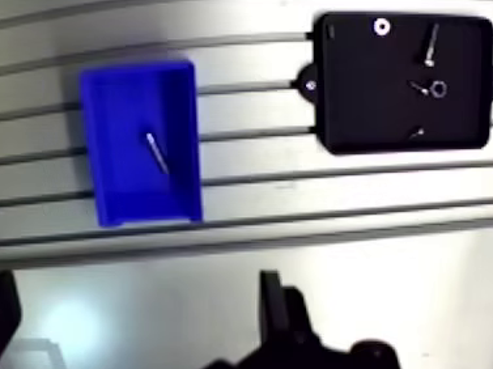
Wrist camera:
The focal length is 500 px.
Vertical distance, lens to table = 51.3 cm
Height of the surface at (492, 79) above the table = 1.9 cm
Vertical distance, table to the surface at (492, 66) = 1.9 cm
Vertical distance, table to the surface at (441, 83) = 1.5 cm
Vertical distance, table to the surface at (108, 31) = 0.0 cm
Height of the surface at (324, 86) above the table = 1.6 cm
